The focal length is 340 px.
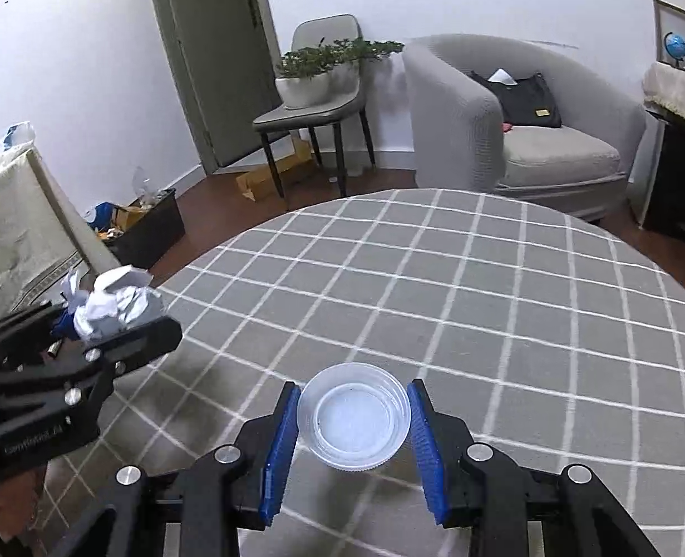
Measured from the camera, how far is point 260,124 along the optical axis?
126.3 centimetres

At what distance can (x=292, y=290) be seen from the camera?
0.241m

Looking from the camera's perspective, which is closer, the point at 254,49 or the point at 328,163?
the point at 328,163

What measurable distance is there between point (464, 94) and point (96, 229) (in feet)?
5.551

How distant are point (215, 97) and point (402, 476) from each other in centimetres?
256.6

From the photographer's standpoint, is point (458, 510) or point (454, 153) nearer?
point (458, 510)

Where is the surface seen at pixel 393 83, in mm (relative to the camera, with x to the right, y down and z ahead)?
(226, -898, 1372)

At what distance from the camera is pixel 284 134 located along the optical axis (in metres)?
2.577

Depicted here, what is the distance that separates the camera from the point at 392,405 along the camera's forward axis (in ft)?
0.361

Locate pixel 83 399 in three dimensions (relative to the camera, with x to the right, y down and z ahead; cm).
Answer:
(-9.4, 4.1, 9.1)

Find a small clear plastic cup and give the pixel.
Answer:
(354, 418)

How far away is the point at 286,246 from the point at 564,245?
228 mm

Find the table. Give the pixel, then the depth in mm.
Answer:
[466,281], 216 mm

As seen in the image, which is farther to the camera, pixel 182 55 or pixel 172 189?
pixel 182 55

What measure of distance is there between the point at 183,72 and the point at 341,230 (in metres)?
2.320

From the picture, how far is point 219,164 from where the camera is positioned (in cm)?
231.4

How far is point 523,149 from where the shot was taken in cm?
77.3

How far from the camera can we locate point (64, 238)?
49.7cm

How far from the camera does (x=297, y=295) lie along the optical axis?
237 millimetres
